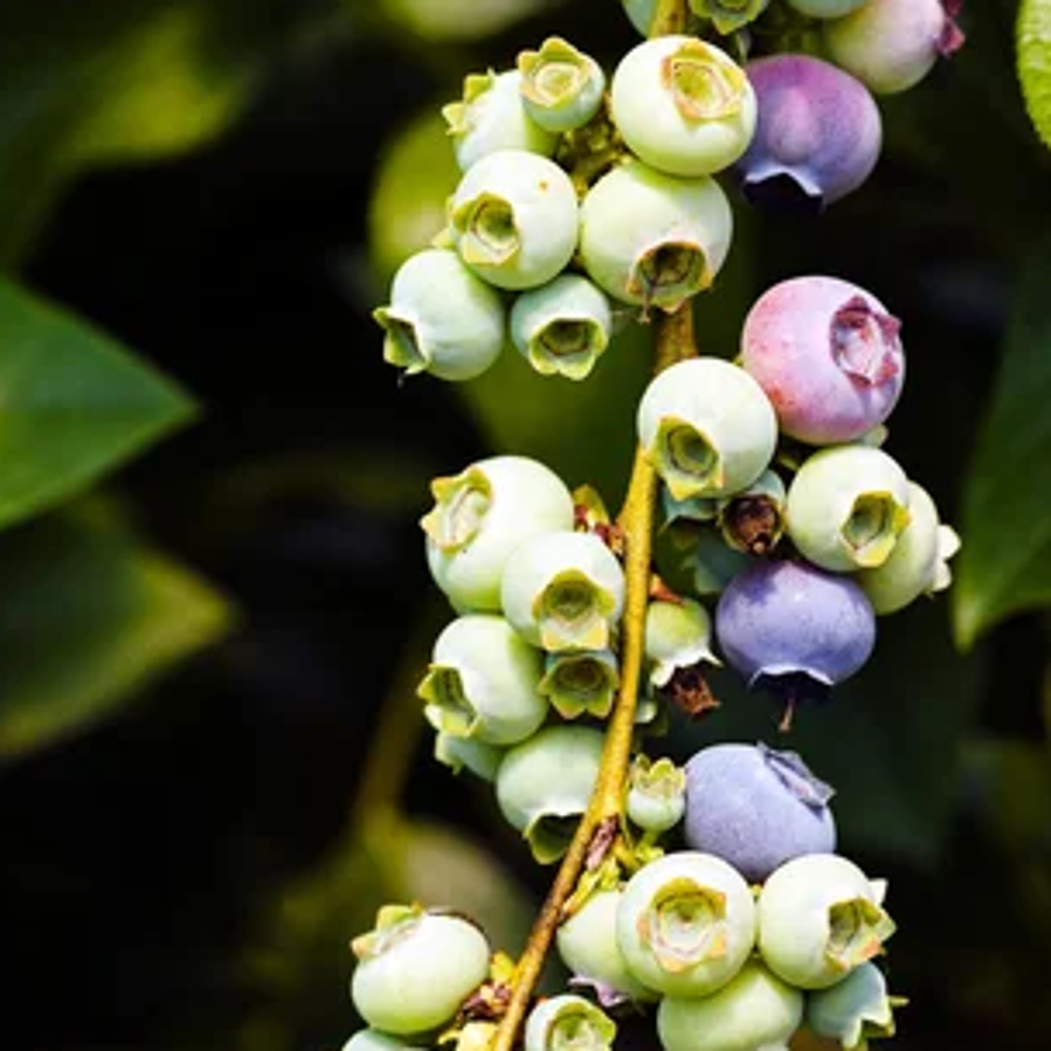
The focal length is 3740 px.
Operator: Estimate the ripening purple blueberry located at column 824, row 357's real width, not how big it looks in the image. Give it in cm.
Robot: 1.3 centimeters
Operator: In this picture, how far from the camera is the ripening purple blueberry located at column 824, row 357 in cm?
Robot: 28.1 centimeters
